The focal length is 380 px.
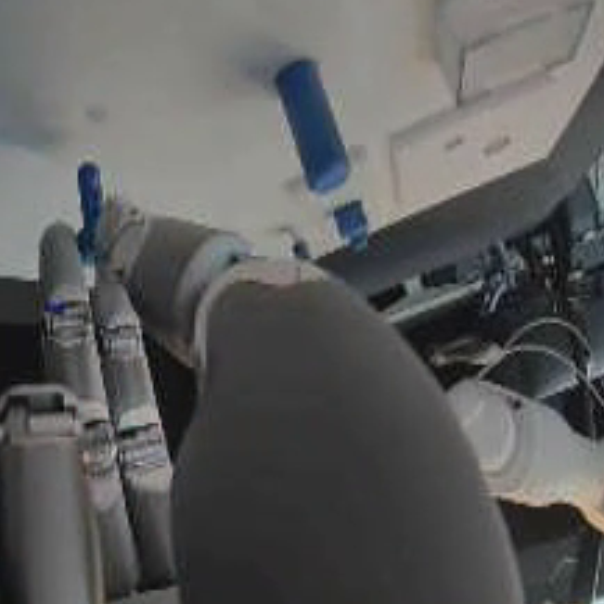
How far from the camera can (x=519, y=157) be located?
31.1 centimetres

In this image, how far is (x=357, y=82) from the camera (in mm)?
164

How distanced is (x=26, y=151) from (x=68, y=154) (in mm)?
17

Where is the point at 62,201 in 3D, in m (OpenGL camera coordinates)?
(-0.110, 0.042, -0.150)

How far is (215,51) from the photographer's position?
119mm

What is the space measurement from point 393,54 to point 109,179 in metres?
0.135

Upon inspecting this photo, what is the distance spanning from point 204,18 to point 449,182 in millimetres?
256

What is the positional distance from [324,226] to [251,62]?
0.190 m

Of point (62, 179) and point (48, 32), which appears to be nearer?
point (48, 32)

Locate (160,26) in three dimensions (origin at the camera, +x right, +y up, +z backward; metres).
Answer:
(-0.039, 0.070, -0.101)

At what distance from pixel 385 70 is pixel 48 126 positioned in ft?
0.466

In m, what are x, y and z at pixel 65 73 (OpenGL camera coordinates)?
(-0.070, 0.062, -0.095)

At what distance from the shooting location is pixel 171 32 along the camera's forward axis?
0.343 ft

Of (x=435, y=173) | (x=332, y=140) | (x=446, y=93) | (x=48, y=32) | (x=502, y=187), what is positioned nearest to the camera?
(x=48, y=32)

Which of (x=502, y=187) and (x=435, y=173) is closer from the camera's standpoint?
(x=435, y=173)

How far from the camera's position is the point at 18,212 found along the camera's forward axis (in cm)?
14.0

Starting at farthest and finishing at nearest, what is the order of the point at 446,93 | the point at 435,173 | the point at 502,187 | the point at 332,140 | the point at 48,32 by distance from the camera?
the point at 502,187 → the point at 435,173 → the point at 446,93 → the point at 332,140 → the point at 48,32

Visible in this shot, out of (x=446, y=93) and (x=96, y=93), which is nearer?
(x=96, y=93)

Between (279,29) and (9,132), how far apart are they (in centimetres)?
10.0

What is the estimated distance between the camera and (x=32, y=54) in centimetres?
8.3

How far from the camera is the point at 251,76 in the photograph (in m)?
0.137

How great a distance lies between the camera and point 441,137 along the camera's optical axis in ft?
0.738

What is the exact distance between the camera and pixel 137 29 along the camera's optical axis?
97mm
